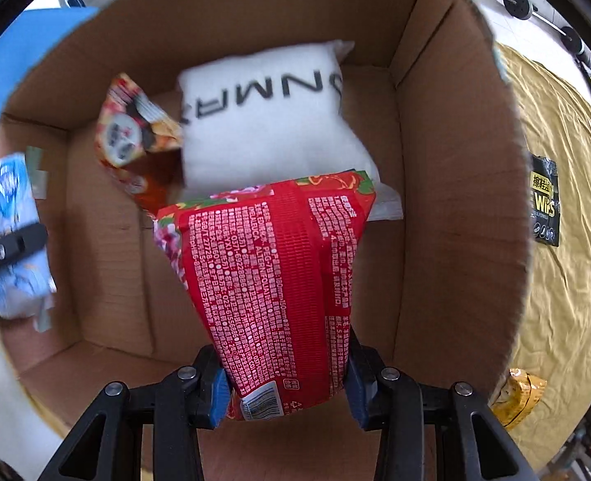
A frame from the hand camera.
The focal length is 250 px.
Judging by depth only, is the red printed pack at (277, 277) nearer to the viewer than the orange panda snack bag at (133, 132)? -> yes
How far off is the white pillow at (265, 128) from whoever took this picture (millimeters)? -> 112 millimeters
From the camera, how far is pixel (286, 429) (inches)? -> 4.5 inches
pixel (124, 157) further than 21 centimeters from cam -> no
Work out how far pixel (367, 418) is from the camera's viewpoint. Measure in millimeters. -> 59 millimeters
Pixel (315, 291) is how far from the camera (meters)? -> 0.075 meters
